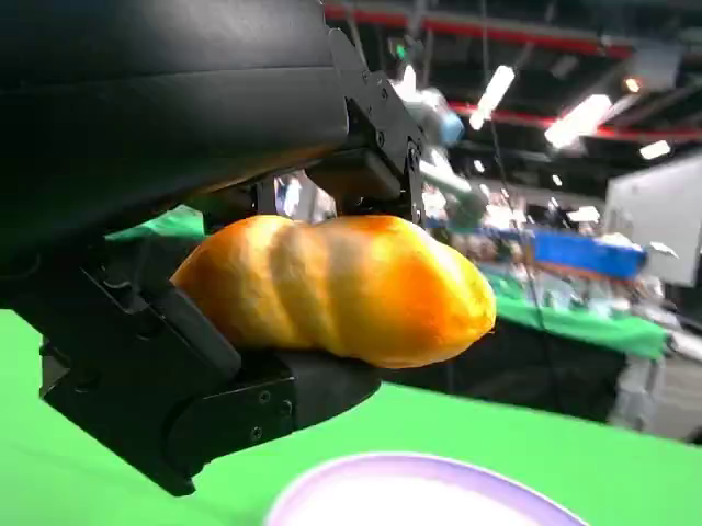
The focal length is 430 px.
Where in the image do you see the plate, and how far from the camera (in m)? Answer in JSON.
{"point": [416, 499], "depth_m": 0.281}
